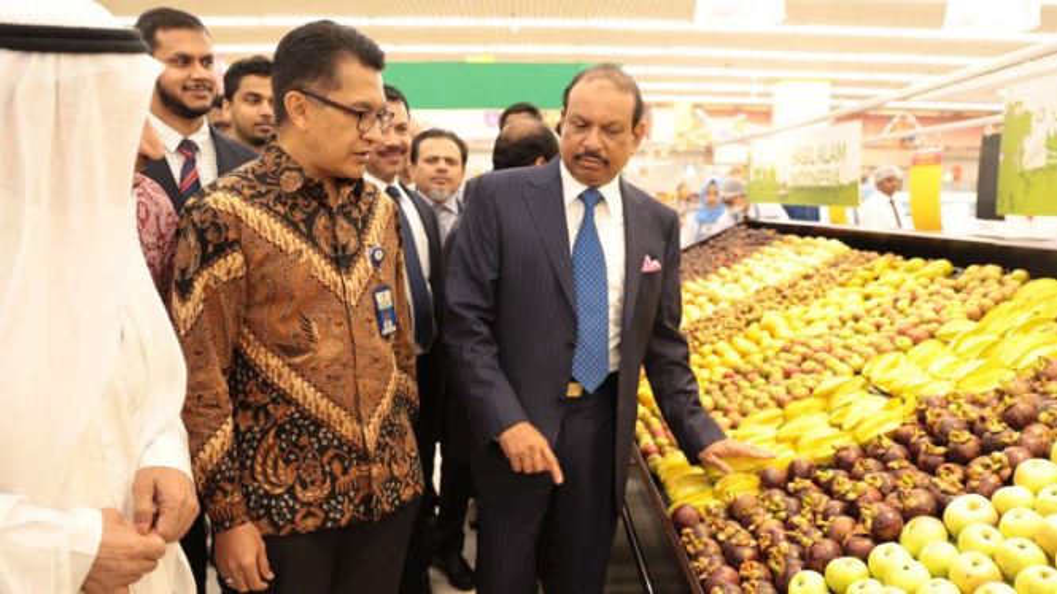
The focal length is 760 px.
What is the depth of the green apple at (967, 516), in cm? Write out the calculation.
Endpoints: (943, 522), (993, 504)
Real size ≈ 11.4 cm
Size in pixels = √((993 − 943)² + (522 − 504)²) = 53 px
Distance from the camera = focal length × real size ÷ size in pixels = 760 × 11.4 ÷ 53 = 163.5 cm
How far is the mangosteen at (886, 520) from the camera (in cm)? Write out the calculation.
Endpoints: (881, 502), (881, 542)
Real size ≈ 9.1 cm
Size in pixels = 542 − 502 = 40 px
Distance from the camera = focal length × real size ÷ size in pixels = 760 × 9.1 ÷ 40 = 172.9 cm
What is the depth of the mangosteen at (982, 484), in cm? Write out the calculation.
Endpoints: (966, 485), (1003, 485)
Real size ≈ 8.3 cm
Size in pixels = 1003 − 966 = 37 px
Distance from the camera = focal length × real size ÷ size in pixels = 760 × 8.3 ÷ 37 = 170.5 cm
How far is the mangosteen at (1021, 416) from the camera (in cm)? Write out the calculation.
Endpoints: (1005, 422), (1034, 404)
Real size ≈ 8.7 cm
Size in pixels = √((1034 − 1005)² + (422 − 404)²) = 34 px
Distance from the camera = focal length × real size ÷ size in pixels = 760 × 8.7 ÷ 34 = 194.5 cm
